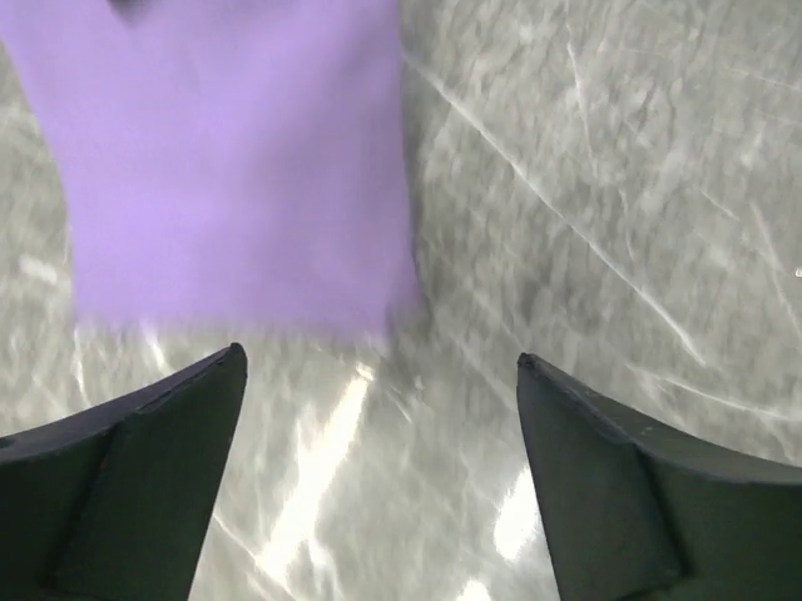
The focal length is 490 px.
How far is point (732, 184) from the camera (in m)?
0.31
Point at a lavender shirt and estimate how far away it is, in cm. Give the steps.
Position in the image: (239, 164)
Endpoints: (59, 167), (404, 167)
Span in the image = 404 - 59 = 345 px
Physical span: about 23.5 cm
Depth = focal length * physical span / span in the image = 490 * 23.5 / 345 = 33.4 cm
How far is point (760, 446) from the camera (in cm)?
28.9
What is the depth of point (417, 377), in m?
0.31
